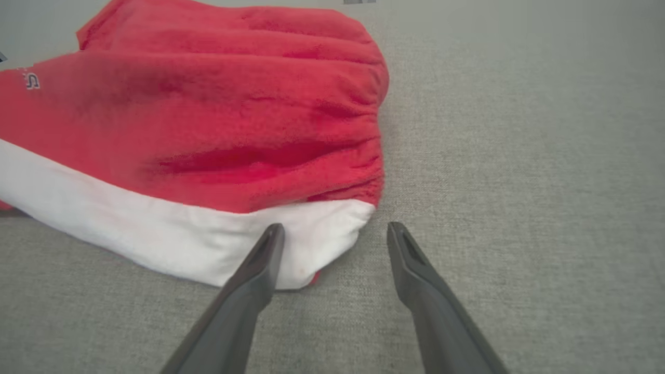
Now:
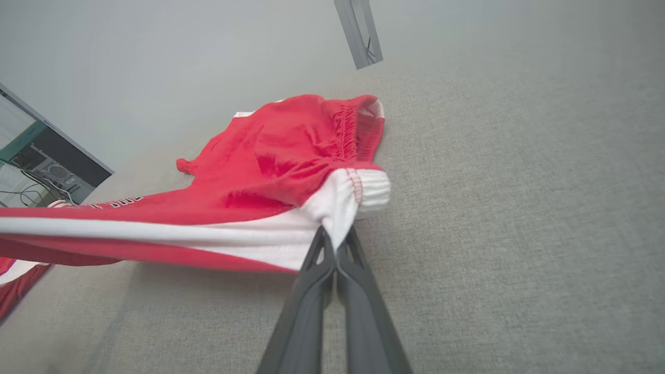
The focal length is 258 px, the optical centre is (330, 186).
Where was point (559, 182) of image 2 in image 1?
[586, 183]
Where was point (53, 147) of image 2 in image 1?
out of view
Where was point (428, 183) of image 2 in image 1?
[422, 148]
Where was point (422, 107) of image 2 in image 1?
[425, 55]
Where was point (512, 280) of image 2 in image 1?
[518, 302]
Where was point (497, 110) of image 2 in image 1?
[517, 81]
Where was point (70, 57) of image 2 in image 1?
out of view
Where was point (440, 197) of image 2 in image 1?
[435, 170]
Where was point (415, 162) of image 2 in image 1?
[409, 118]
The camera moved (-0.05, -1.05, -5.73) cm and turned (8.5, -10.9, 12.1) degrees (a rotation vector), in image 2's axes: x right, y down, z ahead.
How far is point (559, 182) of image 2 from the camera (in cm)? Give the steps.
Match in image 1: (586, 183)
Lens distortion: too large to triangulate
Estimated depth ≈ 14.6 cm
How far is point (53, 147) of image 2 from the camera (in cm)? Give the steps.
Match in image 1: out of view, so can't triangulate
Estimated depth ≈ 119.2 cm
